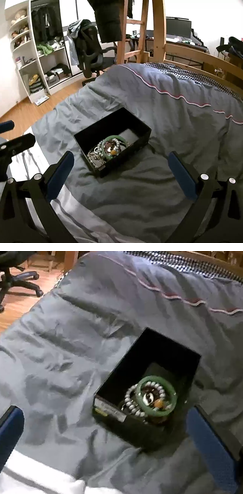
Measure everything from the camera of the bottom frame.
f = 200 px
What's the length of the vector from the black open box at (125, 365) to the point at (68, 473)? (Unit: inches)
7.3
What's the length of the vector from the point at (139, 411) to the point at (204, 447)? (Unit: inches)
9.0
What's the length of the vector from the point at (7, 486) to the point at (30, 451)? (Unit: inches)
2.4
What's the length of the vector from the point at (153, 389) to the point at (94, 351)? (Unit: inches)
5.0
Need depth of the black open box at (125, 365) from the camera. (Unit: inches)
12.8
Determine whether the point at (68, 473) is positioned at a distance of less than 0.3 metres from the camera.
Yes.
